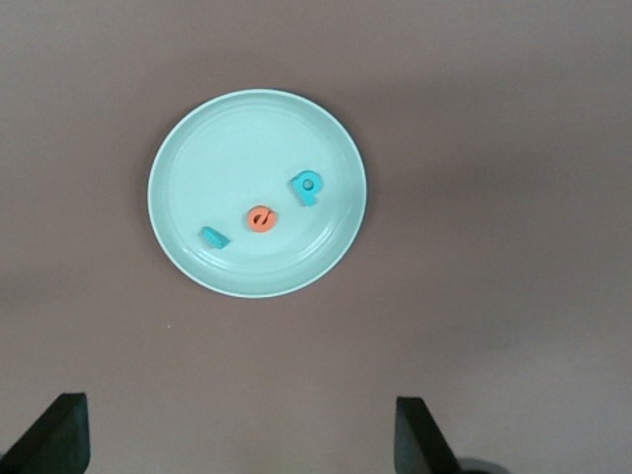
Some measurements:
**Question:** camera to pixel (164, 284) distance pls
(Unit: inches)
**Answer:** 20.3 inches

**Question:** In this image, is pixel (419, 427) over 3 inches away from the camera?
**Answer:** yes

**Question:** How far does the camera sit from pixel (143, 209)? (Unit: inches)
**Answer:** 19.0 inches

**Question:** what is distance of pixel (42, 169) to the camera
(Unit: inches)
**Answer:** 17.7 inches

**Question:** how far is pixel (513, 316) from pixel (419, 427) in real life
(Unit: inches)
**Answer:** 20.1 inches

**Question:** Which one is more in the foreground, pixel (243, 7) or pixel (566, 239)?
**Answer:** pixel (243, 7)

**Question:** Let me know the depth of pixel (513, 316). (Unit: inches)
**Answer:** 23.7 inches

